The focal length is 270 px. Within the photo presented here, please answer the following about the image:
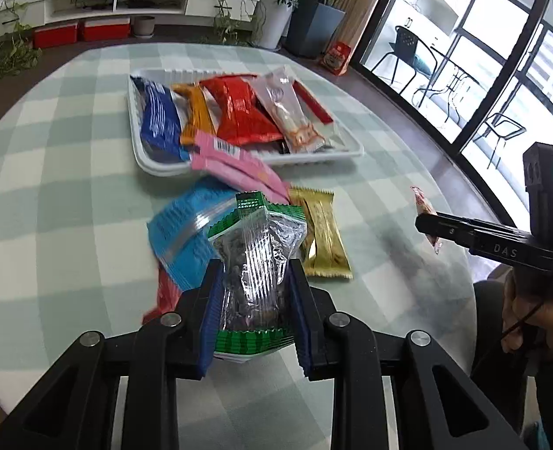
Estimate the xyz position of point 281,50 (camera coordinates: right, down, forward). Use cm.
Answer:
(7.4, -147.9, 197.2)

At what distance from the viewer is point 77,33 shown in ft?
3.65

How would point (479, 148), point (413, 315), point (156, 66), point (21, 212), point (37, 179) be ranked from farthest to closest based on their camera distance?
point (479, 148) > point (156, 66) > point (413, 315) > point (37, 179) > point (21, 212)

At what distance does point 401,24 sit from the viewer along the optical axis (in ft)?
6.88

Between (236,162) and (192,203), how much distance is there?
0.166 ft

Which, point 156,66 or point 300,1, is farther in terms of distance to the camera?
point 300,1

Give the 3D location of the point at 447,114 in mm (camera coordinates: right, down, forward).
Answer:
(2112, -1267, 2616)

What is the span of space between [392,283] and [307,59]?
2.30 meters

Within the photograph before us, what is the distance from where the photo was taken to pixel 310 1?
5.138 feet

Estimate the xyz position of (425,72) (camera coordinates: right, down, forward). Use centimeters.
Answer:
(157.1, -148.9, 214.2)

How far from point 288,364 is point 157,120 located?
24.1 centimetres

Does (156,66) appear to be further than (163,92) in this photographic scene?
Yes

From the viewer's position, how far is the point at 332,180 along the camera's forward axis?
1.053 ft

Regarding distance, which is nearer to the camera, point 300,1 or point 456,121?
point 300,1

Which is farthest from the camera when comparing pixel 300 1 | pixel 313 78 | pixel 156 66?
pixel 300 1

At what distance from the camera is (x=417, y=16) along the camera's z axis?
2.05 m

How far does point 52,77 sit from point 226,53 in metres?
0.33

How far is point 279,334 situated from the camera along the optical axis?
0.10 meters

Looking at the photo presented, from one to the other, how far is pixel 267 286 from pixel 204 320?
37mm

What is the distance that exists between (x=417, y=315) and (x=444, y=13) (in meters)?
3.89

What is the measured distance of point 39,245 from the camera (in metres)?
0.15

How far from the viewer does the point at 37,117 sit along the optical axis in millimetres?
212

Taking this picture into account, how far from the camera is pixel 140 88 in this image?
256 mm
